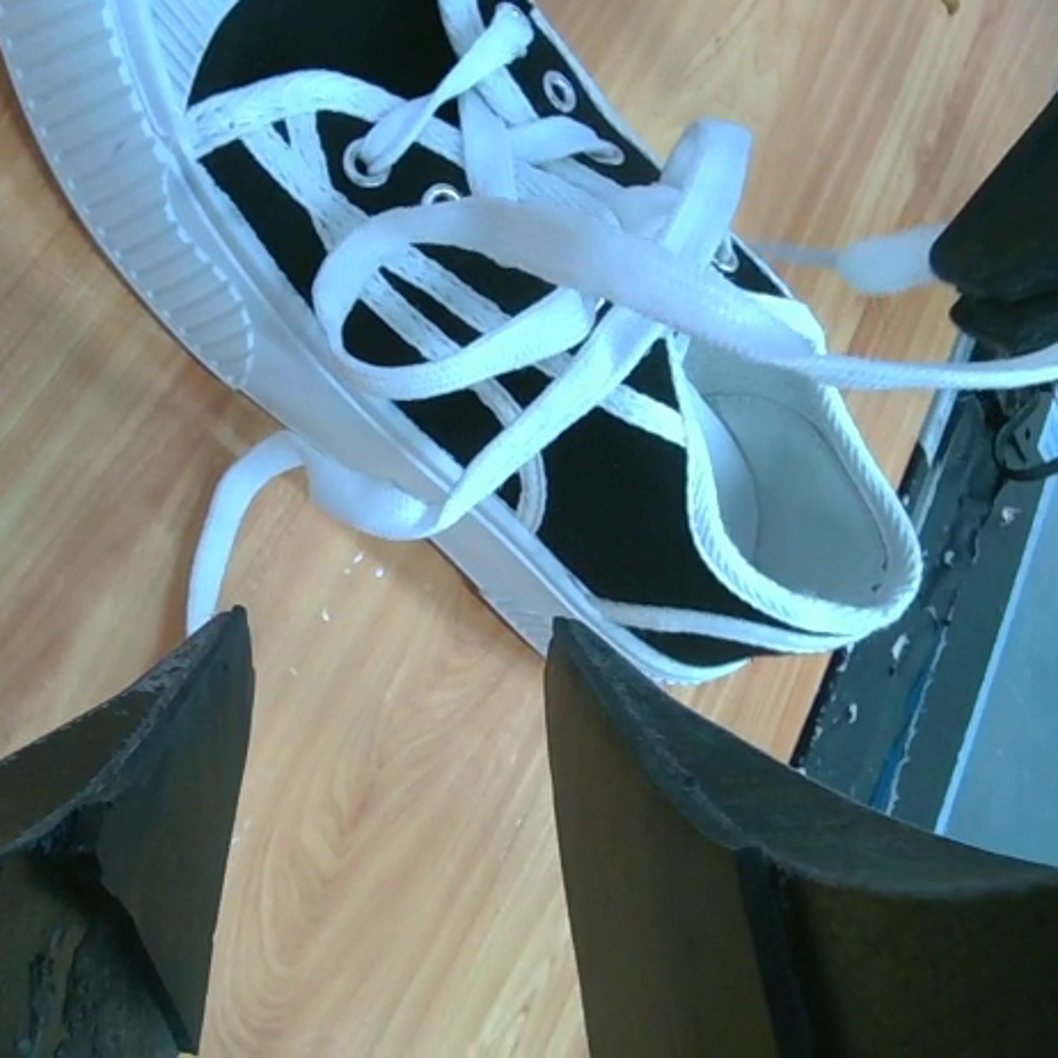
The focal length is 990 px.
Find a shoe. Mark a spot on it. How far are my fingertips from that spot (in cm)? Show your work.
Where the fingertips would meet: pixel (397, 634), depth ~ 14.9 cm
Shoe: pixel (379, 204), depth ~ 17.5 cm
Ahead = object depth - fingertip depth = 17.5 - 14.9 = 2.6 cm
Right of the fingertips ~ -0.4 cm
Down from the fingertips ~ -7.3 cm
Total distance = sqrt(ahead**2 + right**2 + down**2) = sqrt(2.6**2 + (-0.4)**2 + (-7.3)**2) = 7.8 cm
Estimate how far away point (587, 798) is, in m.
0.113
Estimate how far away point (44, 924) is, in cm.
6.1
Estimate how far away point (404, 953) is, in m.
0.253
